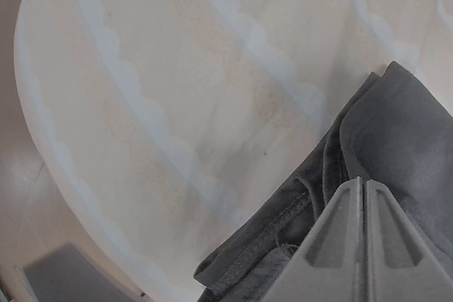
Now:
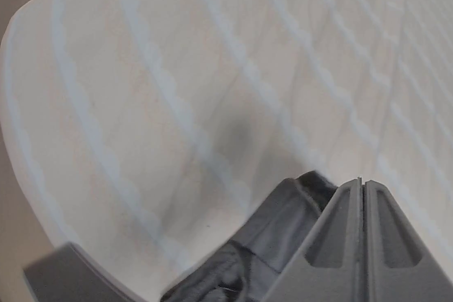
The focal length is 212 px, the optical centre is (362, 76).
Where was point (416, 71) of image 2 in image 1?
out of view
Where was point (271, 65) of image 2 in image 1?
out of view
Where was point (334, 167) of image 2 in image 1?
[428, 68]
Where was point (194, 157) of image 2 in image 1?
[241, 55]
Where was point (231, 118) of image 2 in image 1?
[289, 3]
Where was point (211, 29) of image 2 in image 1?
out of view
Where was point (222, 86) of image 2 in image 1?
out of view
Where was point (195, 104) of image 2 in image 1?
out of view
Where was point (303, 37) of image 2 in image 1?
out of view
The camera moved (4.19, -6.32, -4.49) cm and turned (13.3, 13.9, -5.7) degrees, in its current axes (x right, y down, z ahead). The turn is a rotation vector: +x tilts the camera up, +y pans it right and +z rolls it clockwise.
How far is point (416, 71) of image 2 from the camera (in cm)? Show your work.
Same point in image 1: out of view, so can't triangulate
Depth ~ 38.3 cm
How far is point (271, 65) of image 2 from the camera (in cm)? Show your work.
Same point in image 1: out of view, so can't triangulate
Depth ~ 21.7 cm
